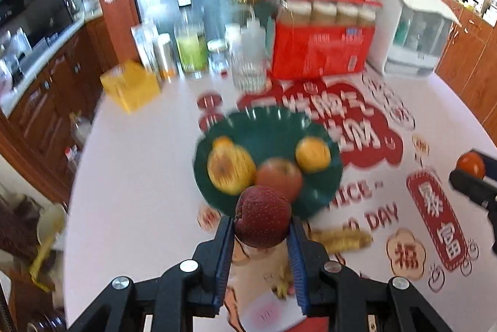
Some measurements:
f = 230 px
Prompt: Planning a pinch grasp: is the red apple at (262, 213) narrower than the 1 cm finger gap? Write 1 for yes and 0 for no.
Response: 0

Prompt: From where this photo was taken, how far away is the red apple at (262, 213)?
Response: 11.0 cm

